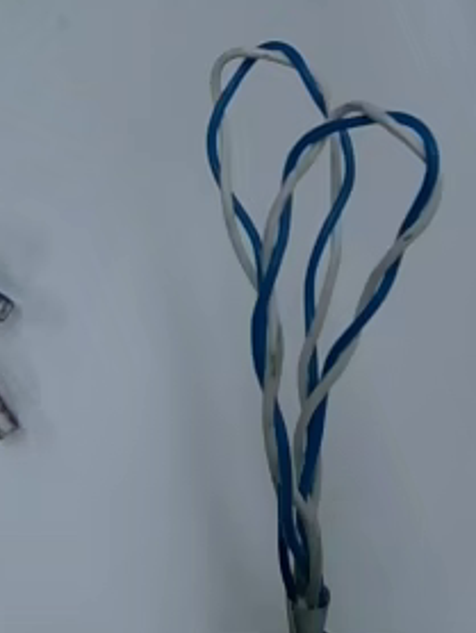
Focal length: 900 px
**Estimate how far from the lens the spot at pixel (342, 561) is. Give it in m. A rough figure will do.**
0.18 meters

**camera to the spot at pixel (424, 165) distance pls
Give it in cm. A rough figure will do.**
17 centimeters

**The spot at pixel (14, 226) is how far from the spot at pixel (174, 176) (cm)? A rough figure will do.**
3 centimeters

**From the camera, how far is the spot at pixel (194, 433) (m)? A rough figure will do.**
0.18 meters

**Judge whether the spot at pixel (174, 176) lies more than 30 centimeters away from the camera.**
no

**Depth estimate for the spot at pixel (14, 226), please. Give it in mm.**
179 millimeters

